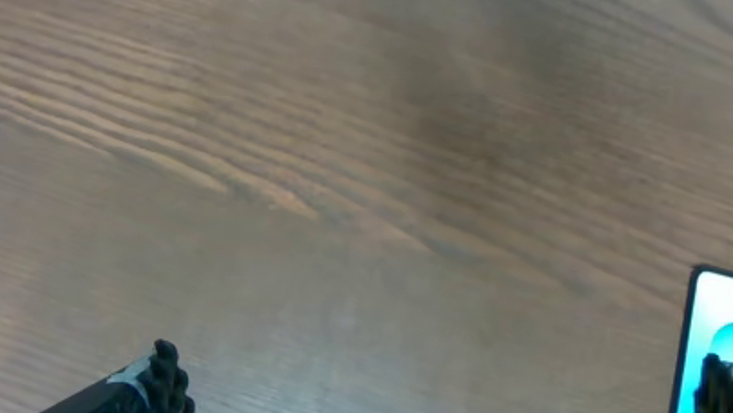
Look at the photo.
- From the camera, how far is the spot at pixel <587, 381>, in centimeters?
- 35.0 cm
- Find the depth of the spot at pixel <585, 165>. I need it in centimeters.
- 38.2 cm
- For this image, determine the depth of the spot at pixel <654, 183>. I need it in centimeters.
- 37.7 cm
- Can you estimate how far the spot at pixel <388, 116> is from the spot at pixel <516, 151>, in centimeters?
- 8.9 cm
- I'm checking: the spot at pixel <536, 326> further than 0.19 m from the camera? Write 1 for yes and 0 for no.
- 1
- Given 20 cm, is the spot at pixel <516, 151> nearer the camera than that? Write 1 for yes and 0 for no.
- 0
